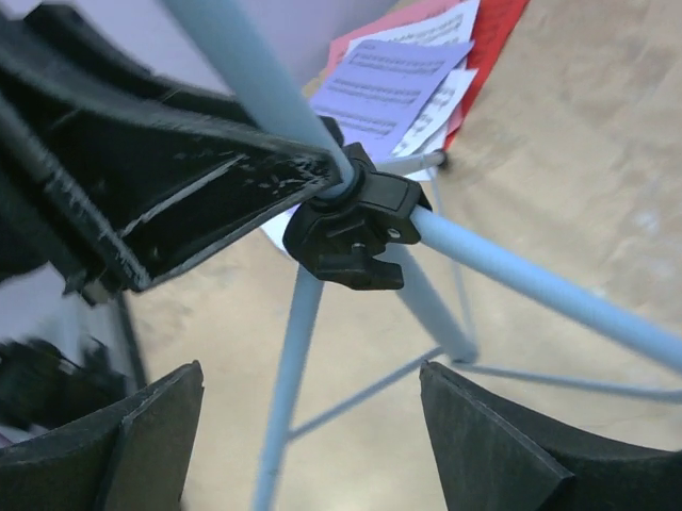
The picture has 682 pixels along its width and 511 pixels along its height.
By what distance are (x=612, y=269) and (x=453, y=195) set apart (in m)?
0.165

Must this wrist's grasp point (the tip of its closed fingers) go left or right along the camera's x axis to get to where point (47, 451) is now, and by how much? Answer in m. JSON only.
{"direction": "left", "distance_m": 0.036}

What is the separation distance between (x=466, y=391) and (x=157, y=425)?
71mm

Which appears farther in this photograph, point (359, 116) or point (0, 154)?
point (359, 116)

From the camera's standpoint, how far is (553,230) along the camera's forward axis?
40.5cm

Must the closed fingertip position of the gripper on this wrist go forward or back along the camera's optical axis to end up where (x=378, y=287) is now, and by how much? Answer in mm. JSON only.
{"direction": "forward", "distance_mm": 52}

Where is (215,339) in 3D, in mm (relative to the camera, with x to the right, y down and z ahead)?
(-144, 96, 525)

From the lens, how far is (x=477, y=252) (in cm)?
18.9

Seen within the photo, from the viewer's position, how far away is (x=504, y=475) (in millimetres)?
84

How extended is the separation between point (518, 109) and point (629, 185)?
0.154 metres

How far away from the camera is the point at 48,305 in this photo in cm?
74.8

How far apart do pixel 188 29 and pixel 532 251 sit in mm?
344

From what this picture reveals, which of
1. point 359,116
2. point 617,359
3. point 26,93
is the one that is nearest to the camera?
point 26,93

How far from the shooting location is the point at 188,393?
0.409 ft

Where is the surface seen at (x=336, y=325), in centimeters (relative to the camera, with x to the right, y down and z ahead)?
(-0.5, 6.9, 45.7)

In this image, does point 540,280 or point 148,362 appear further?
point 148,362

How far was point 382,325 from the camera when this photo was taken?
432 mm

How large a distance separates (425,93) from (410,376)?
13.91 inches

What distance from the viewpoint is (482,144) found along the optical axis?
49.8cm

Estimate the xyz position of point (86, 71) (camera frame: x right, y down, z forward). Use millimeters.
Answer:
(-87, -63, 153)

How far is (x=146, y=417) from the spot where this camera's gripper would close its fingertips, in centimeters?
6.1

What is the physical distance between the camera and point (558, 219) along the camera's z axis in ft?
1.337

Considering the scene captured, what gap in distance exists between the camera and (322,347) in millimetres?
449

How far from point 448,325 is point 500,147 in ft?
0.856

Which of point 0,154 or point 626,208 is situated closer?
point 0,154

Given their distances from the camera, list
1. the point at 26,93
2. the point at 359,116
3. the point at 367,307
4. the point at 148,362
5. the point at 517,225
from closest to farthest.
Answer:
1. the point at 26,93
2. the point at 517,225
3. the point at 367,307
4. the point at 148,362
5. the point at 359,116

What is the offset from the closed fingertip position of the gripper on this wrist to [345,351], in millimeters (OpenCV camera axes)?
(14, 53, 290)
